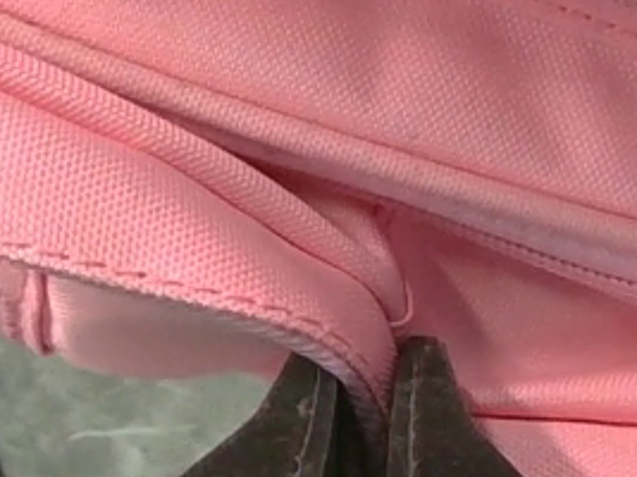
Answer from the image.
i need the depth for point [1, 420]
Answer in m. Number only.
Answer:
0.364
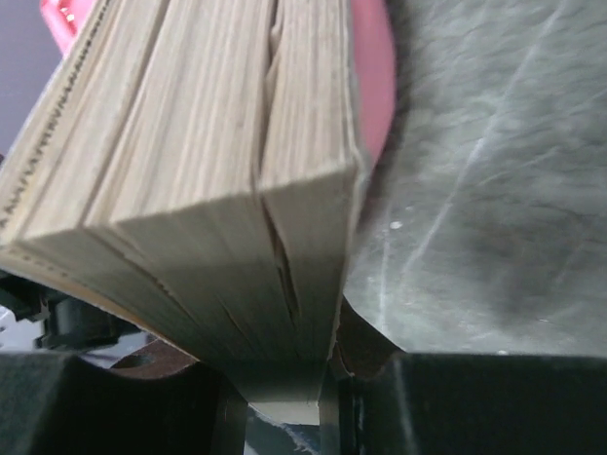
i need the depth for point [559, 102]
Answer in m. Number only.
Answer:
0.217
